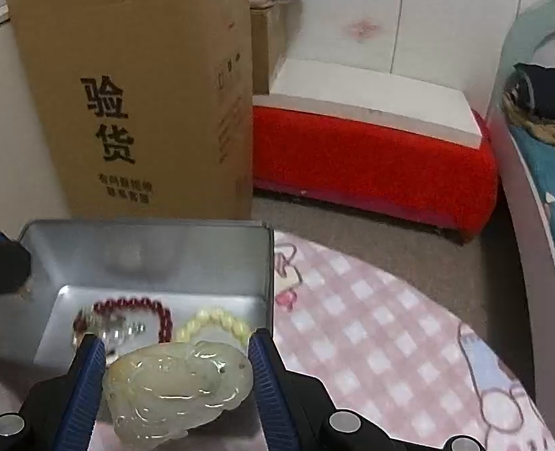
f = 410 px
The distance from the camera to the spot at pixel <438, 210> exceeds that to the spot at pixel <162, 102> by 0.471m.
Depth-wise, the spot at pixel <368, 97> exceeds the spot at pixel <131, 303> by 0.940m.
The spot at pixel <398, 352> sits 0.246m from the camera.
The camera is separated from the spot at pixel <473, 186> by 1.159m.
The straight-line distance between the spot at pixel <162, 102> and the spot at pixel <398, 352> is 0.693m.
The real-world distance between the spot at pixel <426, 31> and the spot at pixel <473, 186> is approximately 0.524m.
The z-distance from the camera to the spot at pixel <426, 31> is 1.222m.
